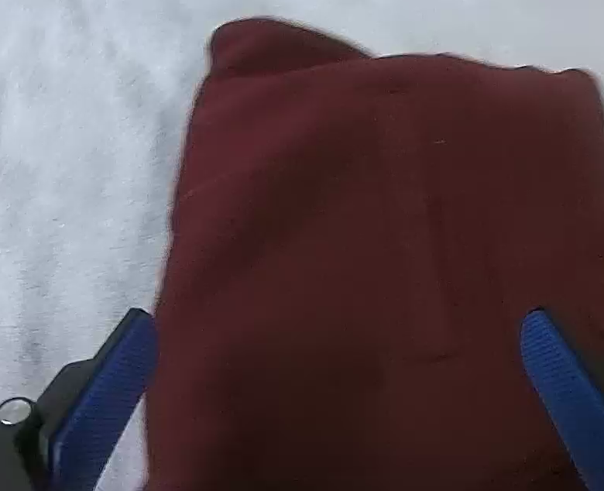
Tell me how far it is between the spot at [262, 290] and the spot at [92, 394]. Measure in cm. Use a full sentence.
The estimated distance from the spot at [92, 394] to the spot at [262, 290] is 7.8 cm.
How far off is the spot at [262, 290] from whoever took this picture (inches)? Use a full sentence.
The depth of the spot at [262, 290] is 6.1 in.
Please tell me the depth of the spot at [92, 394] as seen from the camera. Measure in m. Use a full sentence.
Measured from the camera, the spot at [92, 394] is 0.083 m away.
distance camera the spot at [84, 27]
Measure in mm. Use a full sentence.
The camera sees the spot at [84, 27] at a depth of 230 mm.
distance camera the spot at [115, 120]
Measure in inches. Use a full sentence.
Seen from the camera, the spot at [115, 120] lies at a depth of 8.5 in.
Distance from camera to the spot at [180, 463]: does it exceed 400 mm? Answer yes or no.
no
